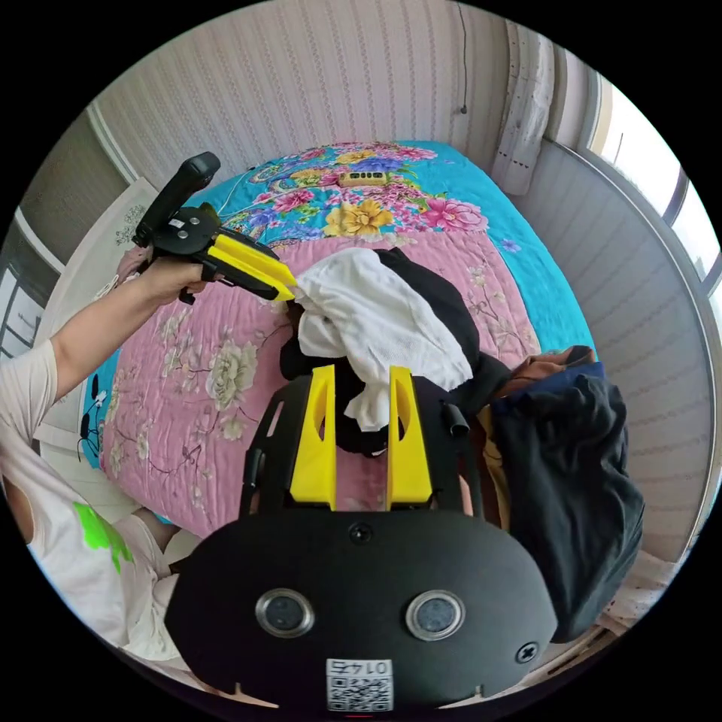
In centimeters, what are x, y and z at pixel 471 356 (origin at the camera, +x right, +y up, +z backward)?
(15.0, 1.7, -26.4)

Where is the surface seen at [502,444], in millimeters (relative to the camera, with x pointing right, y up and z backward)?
(139, -75, -171)

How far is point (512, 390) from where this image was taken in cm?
21.2

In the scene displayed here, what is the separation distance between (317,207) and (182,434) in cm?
88.0

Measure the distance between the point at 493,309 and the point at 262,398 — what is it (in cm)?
58.9

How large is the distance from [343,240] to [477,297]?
0.421m

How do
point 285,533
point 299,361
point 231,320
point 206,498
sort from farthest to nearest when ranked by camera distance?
point 231,320, point 206,498, point 299,361, point 285,533

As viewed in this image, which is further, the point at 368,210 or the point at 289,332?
the point at 368,210

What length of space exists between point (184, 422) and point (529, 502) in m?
0.717

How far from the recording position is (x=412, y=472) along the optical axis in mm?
64

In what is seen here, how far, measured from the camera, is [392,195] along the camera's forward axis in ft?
2.075

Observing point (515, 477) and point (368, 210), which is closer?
point (515, 477)

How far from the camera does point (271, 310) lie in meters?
0.505

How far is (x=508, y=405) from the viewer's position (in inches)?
7.16

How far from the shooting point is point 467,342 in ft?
0.909

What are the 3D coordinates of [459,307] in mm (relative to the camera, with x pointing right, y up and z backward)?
(155, 96, -306)

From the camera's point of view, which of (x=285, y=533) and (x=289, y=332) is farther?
(x=289, y=332)

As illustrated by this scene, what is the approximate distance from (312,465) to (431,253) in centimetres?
62.4

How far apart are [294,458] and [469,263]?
0.630 meters

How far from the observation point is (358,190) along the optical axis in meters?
0.658

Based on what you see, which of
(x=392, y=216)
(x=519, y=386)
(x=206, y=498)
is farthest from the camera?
(x=392, y=216)

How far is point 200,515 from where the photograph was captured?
36.0 cm

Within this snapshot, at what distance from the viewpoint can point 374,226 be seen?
58.5 centimetres
